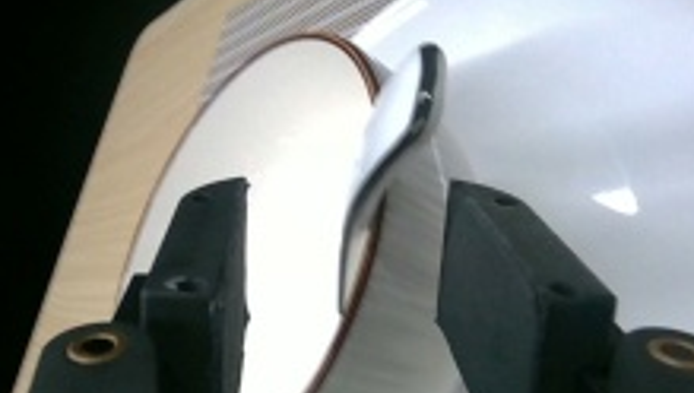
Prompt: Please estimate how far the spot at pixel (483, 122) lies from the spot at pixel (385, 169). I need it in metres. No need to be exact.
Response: 0.11 metres

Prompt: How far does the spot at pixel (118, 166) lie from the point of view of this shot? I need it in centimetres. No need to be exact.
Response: 49 centimetres

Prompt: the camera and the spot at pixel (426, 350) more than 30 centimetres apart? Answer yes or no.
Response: No

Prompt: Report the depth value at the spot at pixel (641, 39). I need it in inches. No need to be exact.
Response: 7 inches

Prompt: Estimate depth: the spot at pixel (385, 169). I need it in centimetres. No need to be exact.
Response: 11 centimetres

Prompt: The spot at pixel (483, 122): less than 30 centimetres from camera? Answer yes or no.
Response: Yes

